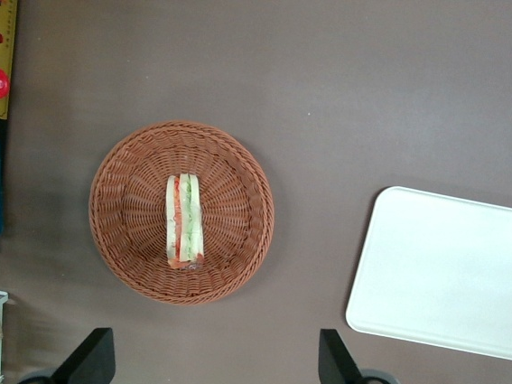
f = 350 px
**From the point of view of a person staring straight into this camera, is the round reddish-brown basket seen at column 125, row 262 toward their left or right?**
right

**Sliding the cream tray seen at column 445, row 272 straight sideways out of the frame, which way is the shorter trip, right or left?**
right

